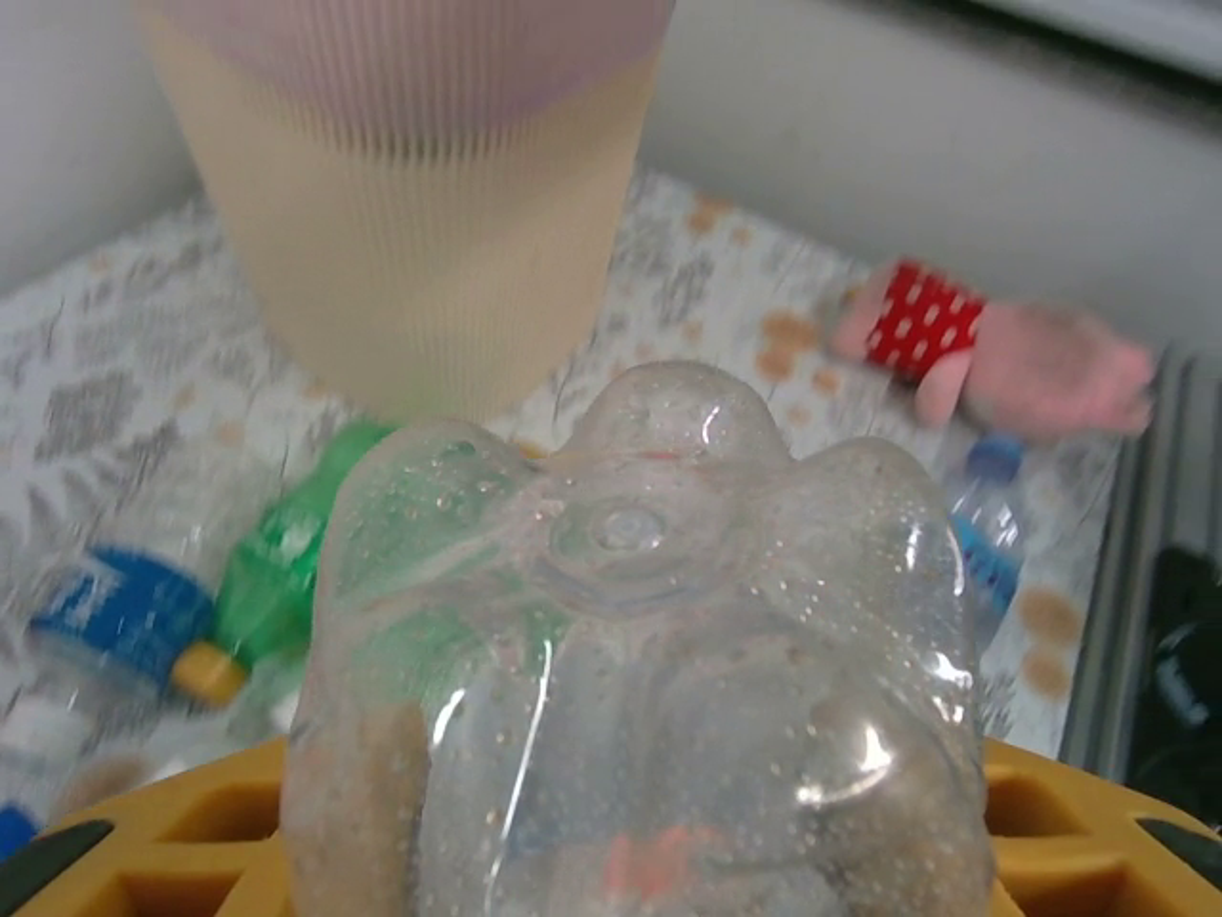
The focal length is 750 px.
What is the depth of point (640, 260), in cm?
61.3
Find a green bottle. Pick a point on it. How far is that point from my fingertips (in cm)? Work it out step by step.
Where the fingertips would meet: pixel (617, 739), depth ≈ 9.3 cm
Green bottle: pixel (264, 602), depth ≈ 34.6 cm
Forward = object depth − fingertip depth = 34.6 − 9.3 = 25.3 cm
Right of the fingertips ≈ -15.8 cm
Down from the fingertips ≈ 3.2 cm
Distance = √(forward² + right² + down²) = √(25.3² + (-15.8)² + 3.2²) = 30.0 cm
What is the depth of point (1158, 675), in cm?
42.3
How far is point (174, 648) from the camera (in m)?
0.335
